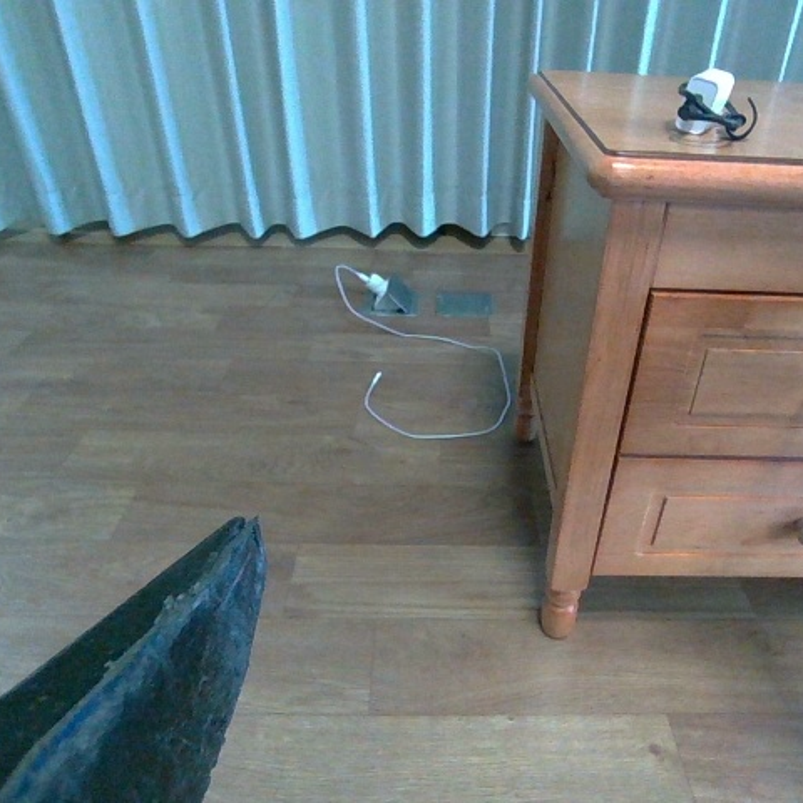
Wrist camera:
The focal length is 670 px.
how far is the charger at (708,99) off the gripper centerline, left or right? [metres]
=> 0.159 m right
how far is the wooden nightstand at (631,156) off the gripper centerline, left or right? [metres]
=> 0.097 m right
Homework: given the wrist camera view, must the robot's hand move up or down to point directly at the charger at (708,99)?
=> Up
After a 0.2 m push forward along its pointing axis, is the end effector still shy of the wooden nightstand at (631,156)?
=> Yes
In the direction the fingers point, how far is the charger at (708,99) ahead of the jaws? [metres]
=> 0.419 m
